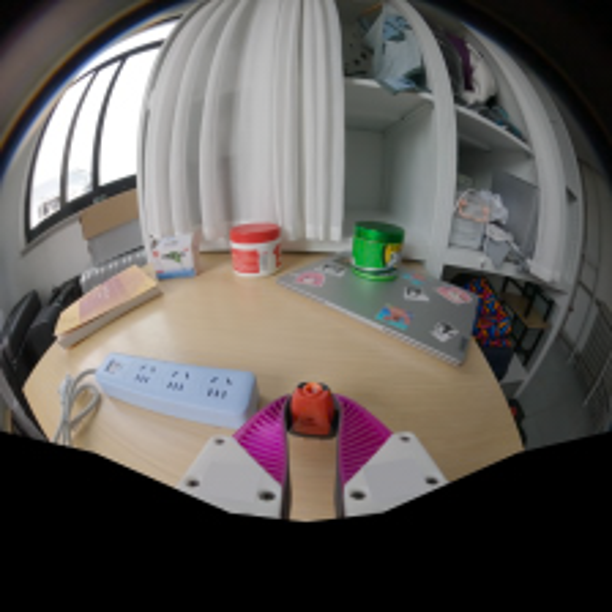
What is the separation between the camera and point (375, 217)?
78.9 cm

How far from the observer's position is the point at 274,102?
339 mm

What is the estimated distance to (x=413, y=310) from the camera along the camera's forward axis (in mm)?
320

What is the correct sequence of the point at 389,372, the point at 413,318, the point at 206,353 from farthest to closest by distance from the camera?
the point at 413,318
the point at 206,353
the point at 389,372

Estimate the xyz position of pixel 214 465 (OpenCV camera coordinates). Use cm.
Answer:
(-3.5, 6.1, 7.0)

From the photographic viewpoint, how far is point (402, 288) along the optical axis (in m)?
0.37

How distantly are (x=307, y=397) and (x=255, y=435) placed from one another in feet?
0.11

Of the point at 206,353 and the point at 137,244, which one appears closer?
the point at 206,353

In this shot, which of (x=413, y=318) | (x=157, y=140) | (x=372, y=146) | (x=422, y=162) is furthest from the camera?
(x=372, y=146)

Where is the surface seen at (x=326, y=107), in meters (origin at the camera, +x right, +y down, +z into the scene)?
(0.039, -0.387, 0.345)

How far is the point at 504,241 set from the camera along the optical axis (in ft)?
1.42

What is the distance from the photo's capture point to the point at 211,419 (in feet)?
0.56

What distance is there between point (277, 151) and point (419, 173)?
1.433 feet

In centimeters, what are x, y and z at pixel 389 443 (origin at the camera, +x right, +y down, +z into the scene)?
(3.5, 5.9, 8.5)

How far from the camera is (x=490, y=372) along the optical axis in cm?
21.9

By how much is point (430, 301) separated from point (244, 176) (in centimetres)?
45.2

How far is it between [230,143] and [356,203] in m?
0.76

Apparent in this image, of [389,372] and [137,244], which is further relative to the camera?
[137,244]

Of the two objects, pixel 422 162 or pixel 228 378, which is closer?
pixel 228 378

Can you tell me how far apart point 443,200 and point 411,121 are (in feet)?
1.17

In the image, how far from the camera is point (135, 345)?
26.6 cm

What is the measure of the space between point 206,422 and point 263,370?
87mm

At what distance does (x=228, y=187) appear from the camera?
47.4 cm
